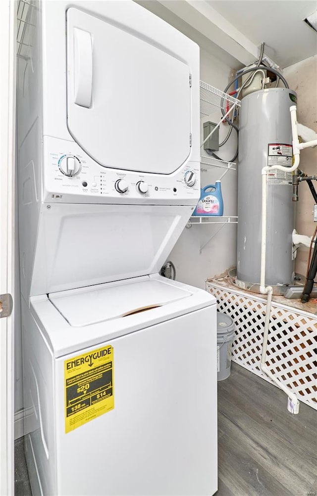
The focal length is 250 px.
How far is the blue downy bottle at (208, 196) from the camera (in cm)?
212.7
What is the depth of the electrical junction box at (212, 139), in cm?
245.9
